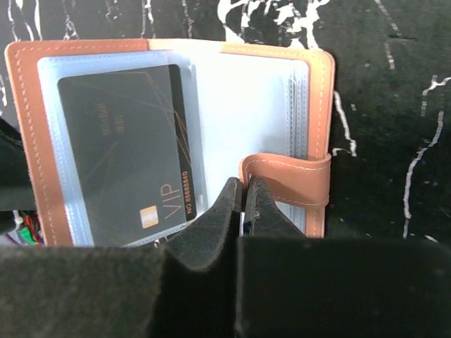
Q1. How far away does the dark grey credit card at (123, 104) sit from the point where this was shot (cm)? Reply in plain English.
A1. From where the picture was taken, the dark grey credit card at (123, 104) is about 15.9 cm away.

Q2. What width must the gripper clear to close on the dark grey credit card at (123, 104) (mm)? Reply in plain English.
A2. The dark grey credit card at (123, 104) measures 52 mm across.

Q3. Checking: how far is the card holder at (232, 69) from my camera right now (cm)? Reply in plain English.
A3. Measured from the camera, the card holder at (232, 69) is 16.2 cm away.

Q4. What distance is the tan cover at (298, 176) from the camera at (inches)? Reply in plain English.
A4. Measured from the camera, the tan cover at (298, 176) is 5.9 in away.

